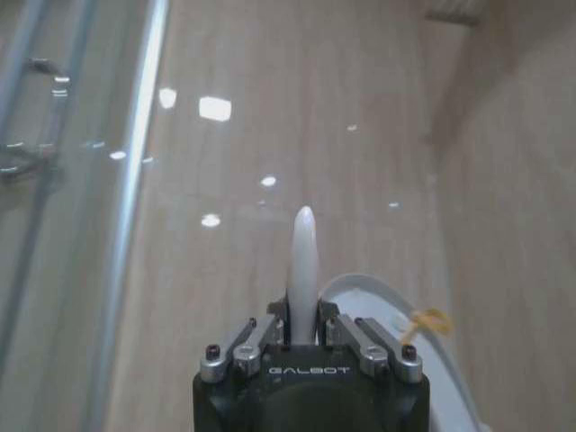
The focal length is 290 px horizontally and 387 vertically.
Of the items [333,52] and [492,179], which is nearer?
[492,179]

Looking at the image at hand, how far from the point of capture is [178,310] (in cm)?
81.8

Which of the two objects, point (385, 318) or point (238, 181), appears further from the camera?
point (238, 181)

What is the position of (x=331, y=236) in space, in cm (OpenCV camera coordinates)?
(14.2, 3.4, 98.9)

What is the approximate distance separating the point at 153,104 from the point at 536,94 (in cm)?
111.1

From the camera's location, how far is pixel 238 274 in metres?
0.882

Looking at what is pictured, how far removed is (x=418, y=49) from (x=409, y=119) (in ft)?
0.818

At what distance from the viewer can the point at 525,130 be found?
32.28 inches

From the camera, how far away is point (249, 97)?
3.424 ft

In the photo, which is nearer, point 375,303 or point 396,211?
point 375,303

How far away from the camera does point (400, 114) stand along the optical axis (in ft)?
4.009

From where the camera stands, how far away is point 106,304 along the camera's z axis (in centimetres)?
72.2

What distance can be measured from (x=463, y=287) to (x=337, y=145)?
1.874 ft

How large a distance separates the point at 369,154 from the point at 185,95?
685mm

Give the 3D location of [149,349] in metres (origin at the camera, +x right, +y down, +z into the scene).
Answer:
(-0.371, 0.252, 0.776)

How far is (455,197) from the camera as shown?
1045 mm

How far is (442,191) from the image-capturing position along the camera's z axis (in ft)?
3.638

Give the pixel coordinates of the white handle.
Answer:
(303,265)
